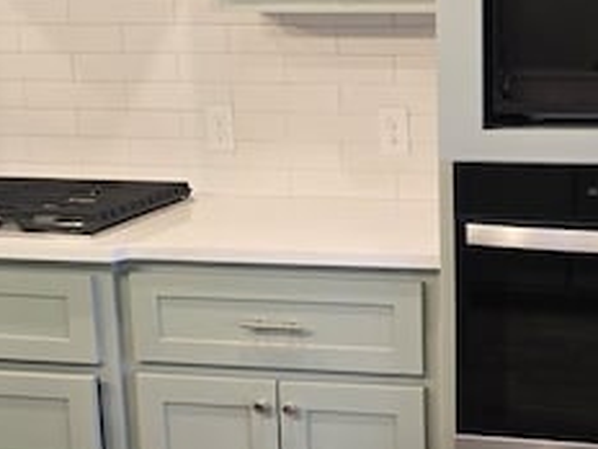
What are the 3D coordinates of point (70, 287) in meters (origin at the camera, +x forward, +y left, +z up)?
(2.44, 0.48, -0.14)

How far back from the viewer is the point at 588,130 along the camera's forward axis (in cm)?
197

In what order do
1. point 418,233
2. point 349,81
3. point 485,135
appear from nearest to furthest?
point 485,135 → point 418,233 → point 349,81

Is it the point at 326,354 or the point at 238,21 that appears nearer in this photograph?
the point at 326,354

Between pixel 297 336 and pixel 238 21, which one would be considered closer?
pixel 297 336

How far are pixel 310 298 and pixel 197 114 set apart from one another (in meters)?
0.89

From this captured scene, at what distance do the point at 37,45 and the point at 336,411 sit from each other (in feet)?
4.63

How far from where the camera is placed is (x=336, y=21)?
2857 millimetres

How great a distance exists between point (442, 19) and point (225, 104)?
1.07 m

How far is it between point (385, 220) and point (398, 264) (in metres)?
0.39

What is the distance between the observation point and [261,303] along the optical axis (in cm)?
235

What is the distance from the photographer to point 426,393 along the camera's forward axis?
7.44 ft

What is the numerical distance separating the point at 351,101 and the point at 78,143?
0.79 metres

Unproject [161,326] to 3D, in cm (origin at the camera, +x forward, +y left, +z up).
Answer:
(243, 29, -22)

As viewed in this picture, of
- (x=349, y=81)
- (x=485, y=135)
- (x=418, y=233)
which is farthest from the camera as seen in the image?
(x=349, y=81)

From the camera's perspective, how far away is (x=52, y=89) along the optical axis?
314cm

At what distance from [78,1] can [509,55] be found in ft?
4.75

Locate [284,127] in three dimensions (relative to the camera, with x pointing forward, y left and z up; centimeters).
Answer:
(295, 3, 26)

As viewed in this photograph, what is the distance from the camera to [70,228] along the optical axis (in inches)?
97.2

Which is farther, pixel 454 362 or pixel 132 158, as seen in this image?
pixel 132 158

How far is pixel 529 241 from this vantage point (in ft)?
6.64

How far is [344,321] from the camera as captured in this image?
2295 millimetres

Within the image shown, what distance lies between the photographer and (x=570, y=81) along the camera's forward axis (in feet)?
6.55
